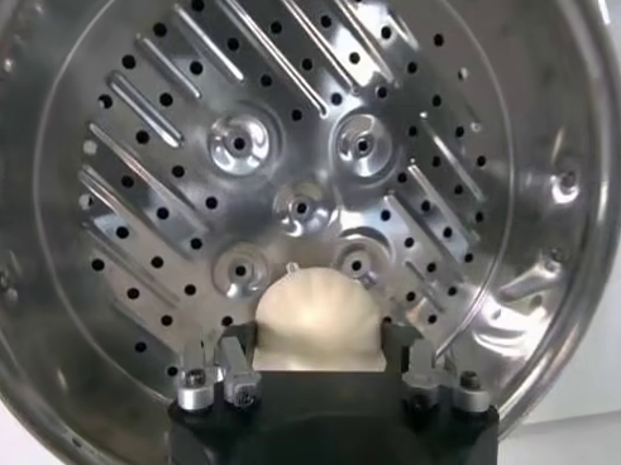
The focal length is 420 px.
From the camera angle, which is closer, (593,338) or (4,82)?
(4,82)

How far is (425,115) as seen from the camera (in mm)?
253

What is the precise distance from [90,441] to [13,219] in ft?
0.34

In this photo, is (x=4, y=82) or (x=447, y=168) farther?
(x=447, y=168)

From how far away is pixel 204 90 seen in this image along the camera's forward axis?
0.719 feet

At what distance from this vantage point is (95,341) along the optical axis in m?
0.22

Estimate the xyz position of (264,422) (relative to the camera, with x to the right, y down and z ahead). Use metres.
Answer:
(-0.015, 0.062, 0.135)

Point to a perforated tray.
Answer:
[271, 152]

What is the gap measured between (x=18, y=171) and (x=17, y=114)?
25mm

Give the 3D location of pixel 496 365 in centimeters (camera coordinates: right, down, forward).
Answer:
(11.0, 7.9, 25.0)

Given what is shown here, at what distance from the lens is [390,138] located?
250 mm

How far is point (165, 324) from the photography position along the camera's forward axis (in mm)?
242

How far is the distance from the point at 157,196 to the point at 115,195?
0.070 feet

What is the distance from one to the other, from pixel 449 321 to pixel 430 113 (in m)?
0.14

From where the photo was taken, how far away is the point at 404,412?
14.3 centimetres

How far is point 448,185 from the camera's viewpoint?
266 mm

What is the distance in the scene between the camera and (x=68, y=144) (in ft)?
0.67

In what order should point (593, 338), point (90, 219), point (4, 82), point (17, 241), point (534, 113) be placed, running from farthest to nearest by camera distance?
point (593, 338) > point (534, 113) > point (90, 219) > point (17, 241) > point (4, 82)
